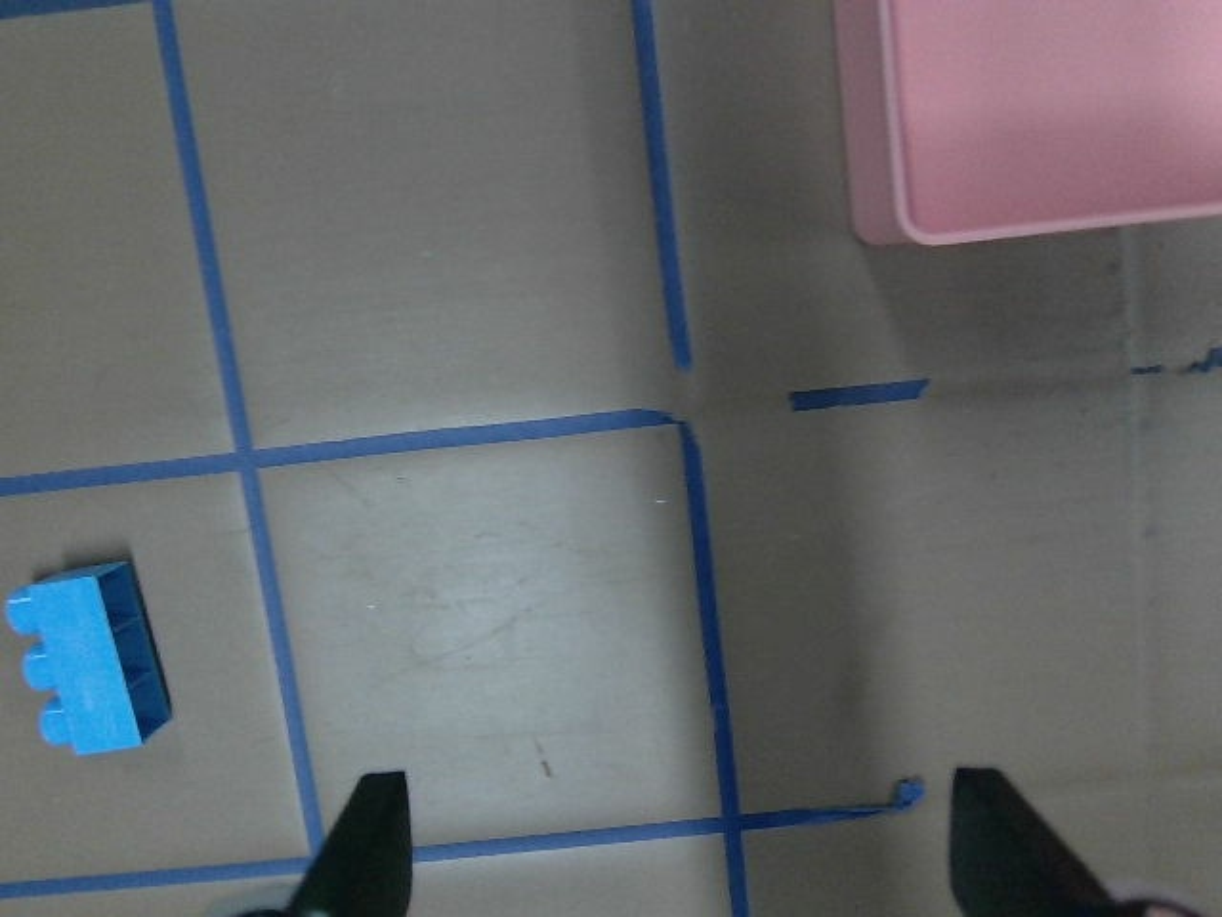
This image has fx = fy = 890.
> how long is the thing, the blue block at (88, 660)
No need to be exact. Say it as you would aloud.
four inches
